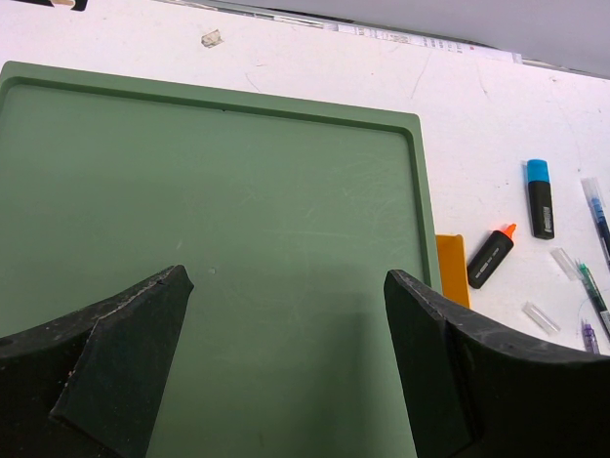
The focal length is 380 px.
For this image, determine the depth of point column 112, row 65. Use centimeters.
43.7cm
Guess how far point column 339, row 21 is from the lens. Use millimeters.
557mm
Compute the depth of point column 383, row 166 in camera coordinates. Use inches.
7.6in
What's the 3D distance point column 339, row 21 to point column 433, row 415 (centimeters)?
57.7cm
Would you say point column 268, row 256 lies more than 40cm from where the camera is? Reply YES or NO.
NO
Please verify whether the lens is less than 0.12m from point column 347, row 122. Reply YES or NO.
NO
